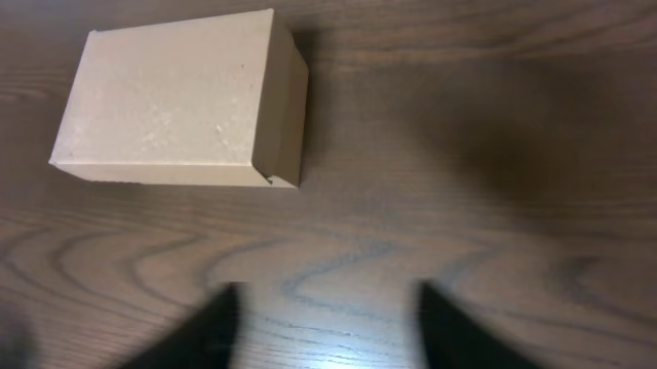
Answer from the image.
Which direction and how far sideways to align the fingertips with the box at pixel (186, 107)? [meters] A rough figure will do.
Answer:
left by 0.11 meters
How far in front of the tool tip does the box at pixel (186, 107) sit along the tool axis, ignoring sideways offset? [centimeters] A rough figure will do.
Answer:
19 centimeters
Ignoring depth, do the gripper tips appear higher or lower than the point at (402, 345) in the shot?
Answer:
higher
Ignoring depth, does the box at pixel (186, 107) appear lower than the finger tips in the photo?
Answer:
no
